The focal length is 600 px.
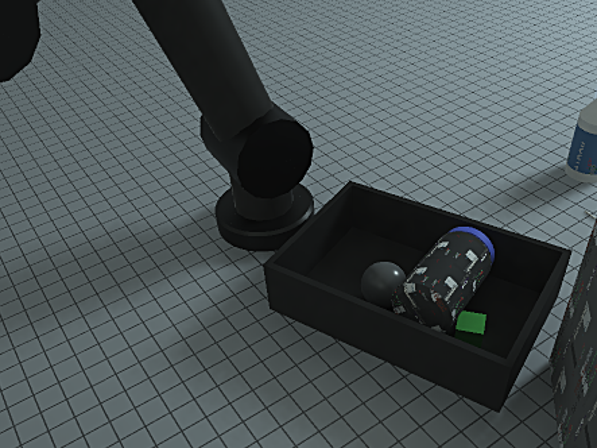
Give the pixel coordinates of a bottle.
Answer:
(596, 136)

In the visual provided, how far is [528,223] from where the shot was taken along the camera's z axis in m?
0.845

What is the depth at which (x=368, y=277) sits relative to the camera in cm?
70.7

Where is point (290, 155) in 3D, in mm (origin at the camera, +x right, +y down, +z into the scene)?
(-9, -85, 774)

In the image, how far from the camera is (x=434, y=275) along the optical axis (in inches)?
25.06

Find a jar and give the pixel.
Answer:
[445,280]

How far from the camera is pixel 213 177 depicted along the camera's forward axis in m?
0.998

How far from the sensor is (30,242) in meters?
0.895

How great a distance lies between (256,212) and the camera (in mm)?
829

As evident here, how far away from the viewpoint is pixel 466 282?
65.1 cm

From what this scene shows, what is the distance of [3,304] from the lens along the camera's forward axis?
0.792 m

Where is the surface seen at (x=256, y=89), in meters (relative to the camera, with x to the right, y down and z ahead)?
(-0.049, -0.158, 0.733)
